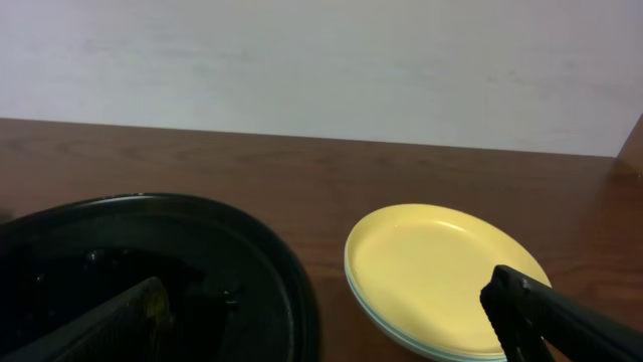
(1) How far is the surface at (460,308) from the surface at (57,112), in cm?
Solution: roughly 74.4 centimetres
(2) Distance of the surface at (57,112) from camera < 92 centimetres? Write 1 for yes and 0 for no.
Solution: 1
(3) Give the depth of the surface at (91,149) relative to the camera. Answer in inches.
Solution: The surface at (91,149) sits about 20.9 inches away.
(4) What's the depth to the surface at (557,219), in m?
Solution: Somewhere near 0.430 metres.
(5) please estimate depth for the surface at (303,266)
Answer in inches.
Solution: Roughly 13.1 inches.
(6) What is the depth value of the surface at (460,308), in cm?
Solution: 29.3 centimetres or so.
